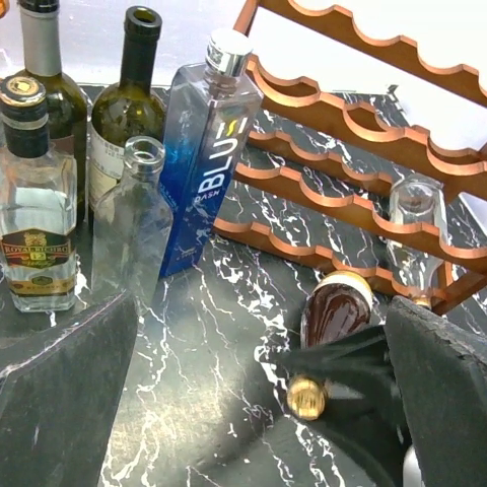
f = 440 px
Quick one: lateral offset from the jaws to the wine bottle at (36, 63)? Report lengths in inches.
7.5 in left, roughly.

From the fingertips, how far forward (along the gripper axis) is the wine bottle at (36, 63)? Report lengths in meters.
Looks like 0.269 m.

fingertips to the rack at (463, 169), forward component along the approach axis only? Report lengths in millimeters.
Close to 282 mm.

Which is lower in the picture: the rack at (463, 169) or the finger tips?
In the picture, the finger tips appear lower than the rack at (463, 169).

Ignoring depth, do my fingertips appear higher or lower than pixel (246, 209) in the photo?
In the photo, the fingertips appear lower than pixel (246, 209).

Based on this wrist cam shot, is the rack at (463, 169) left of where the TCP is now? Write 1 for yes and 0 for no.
0

